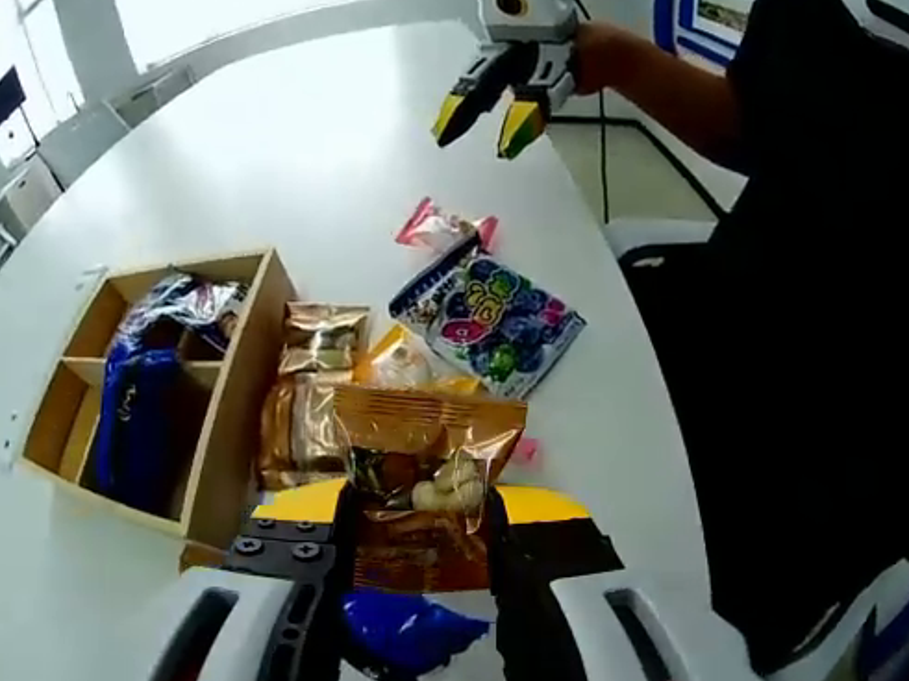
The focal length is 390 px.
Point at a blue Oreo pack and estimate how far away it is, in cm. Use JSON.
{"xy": [404, 633], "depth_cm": 10.9}
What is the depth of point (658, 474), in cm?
16.9
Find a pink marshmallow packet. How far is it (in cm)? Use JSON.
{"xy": [439, 228], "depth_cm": 29.1}
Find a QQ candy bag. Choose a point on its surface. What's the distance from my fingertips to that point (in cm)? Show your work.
Where the fingertips would meet: pixel (406, 453), depth ~ 12.4 cm
QQ candy bag: pixel (493, 317), depth ~ 24.3 cm
Ahead = object depth - fingertip depth = 24.3 - 12.4 = 11.9 cm
Right of the fingertips ~ 5.3 cm
Down from the fingertips ~ -4.2 cm
Distance = sqrt(ahead**2 + right**2 + down**2) = sqrt(11.9**2 + 5.3**2 + (-4.2)**2) = 13.7 cm
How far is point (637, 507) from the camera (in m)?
0.160
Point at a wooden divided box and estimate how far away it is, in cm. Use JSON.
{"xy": [228, 408], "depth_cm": 19.3}
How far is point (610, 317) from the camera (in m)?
0.245
